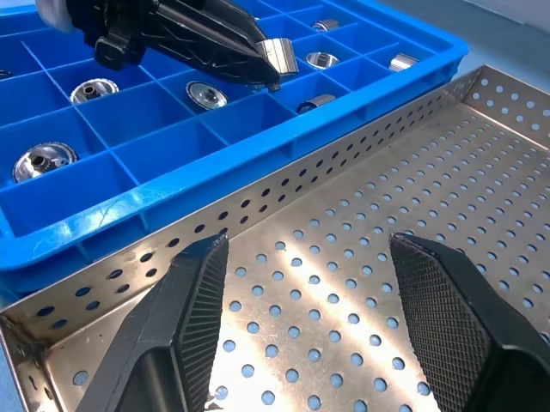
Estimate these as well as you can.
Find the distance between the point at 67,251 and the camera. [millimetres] 149
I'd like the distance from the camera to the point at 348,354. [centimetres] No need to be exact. 18
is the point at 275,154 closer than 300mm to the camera Yes.
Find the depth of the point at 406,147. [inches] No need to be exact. 12
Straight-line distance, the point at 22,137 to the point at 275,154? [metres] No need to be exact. 0.15
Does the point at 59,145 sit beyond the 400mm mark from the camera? No.
